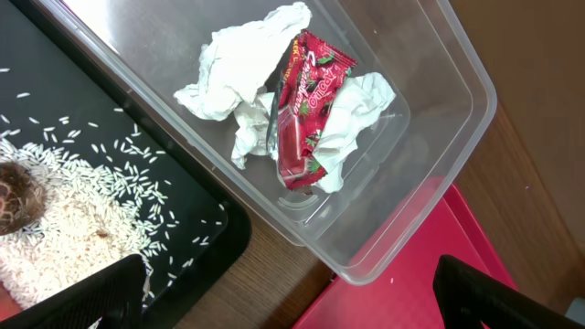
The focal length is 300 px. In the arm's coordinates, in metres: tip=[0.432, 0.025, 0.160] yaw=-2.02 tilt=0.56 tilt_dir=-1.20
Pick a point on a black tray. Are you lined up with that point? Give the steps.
Black tray: at (79, 94)
Spot straight below the gripper: (212, 195)
Gap right in the picture ≈ -0.092 m
Gap up in the picture ≈ 0.076 m
Picture right, in the arm's axes = (cos(yaw), sin(yaw)) = (cos(-2.02), sin(-2.02)) = (-0.434, -0.901)
Picture up, in the arm's axes = (-sin(yaw), cos(yaw)) = (0.901, -0.434)
Move = gap right * picture right + gap up * picture up = -0.092 * (-0.434, -0.901) + 0.076 * (0.901, -0.434) = (0.108, 0.050) m
Target = tip + move = (0.432, 0.025) + (0.108, 0.050) = (0.540, 0.075) m
Distance to move = sqrt(0.108^2 + 0.050^2) = 0.119 m
Lined up (within 0.02 m)? 0.119 >= 0.02, so no
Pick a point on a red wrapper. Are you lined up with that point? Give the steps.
Red wrapper: at (320, 67)
Spot straight below the gripper: (212, 195)
Gap right in the picture ≈ 0.081 m
Gap up in the picture ≈ 0.107 m
Picture right, in the arm's axes = (cos(yaw), sin(yaw)) = (cos(-2.02), sin(-2.02)) = (-0.434, -0.901)
Picture up, in the arm's axes = (-sin(yaw), cos(yaw)) = (0.901, -0.434)
Move = gap right * picture right + gap up * picture up = 0.081 * (-0.434, -0.901) + 0.107 * (0.901, -0.434) = (0.061, -0.119) m
Target = tip + move = (0.432, 0.025) + (0.061, -0.119) = (0.493, -0.094) m
Distance to move = sqrt(0.061^2 + (-0.119)^2) = 0.134 m
Lined up (within 0.02 m)? 0.134 >= 0.02, so no
